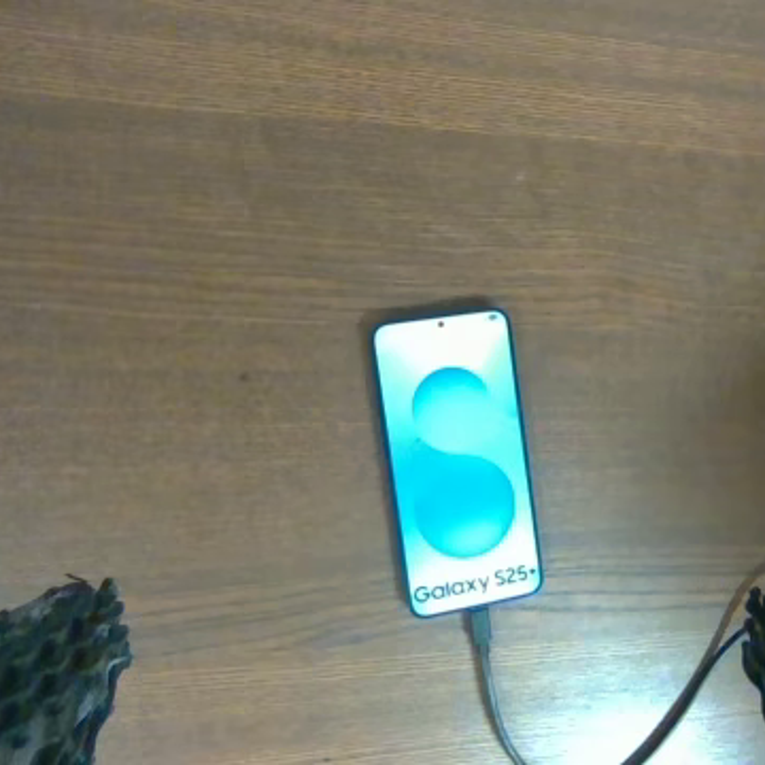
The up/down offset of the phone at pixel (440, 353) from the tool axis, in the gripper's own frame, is 73 millimetres down.
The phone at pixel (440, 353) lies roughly 272 millimetres from the fingertips.
